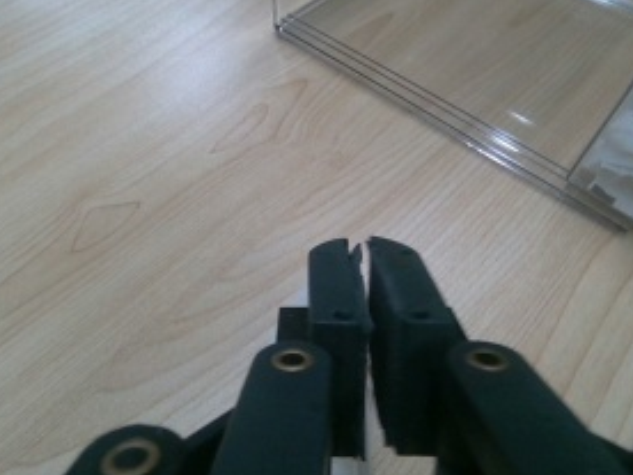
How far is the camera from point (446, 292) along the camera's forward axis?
0.588ft

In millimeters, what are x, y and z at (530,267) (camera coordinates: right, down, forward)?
(80, 11, 186)

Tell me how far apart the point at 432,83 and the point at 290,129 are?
75mm

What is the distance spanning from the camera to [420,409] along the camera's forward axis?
0.08 m

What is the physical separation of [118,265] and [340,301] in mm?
123

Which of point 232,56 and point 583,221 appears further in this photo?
point 232,56

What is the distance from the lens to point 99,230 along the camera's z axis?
0.621 feet

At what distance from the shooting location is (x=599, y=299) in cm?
18.0

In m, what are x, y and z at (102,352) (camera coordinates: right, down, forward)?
(-0.071, 0.038, 0.163)

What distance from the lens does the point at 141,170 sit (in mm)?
206

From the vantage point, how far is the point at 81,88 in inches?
9.17

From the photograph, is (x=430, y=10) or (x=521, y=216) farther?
(x=430, y=10)

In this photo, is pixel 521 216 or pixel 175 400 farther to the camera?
pixel 521 216

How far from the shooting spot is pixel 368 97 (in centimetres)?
23.5

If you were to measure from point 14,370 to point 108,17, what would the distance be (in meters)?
0.19

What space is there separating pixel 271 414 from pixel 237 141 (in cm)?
17.2

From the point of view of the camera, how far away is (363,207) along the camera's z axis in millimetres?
199

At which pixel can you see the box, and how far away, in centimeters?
[462, 47], 25.8 centimeters
